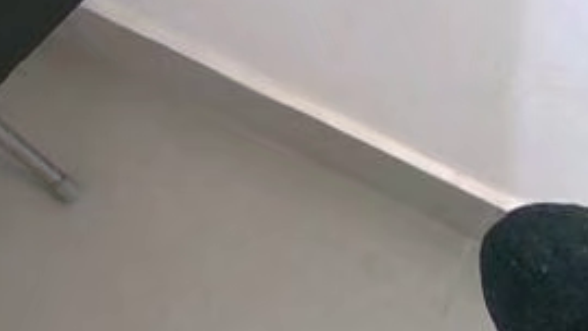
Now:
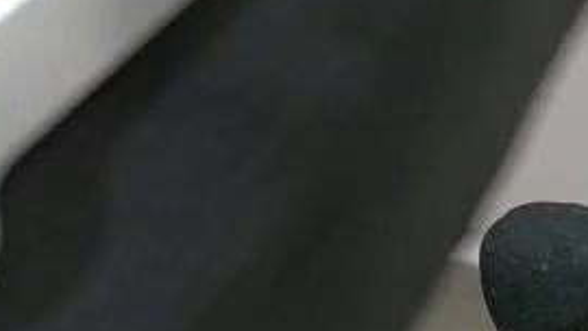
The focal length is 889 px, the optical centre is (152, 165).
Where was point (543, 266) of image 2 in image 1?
on the gripper
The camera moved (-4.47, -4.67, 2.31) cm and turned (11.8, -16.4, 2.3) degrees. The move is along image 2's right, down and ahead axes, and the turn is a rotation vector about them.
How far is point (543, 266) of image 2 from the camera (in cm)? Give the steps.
Same point in image 1: it moves with the camera, so can't triangulate
Depth by eye: about 9.0 cm
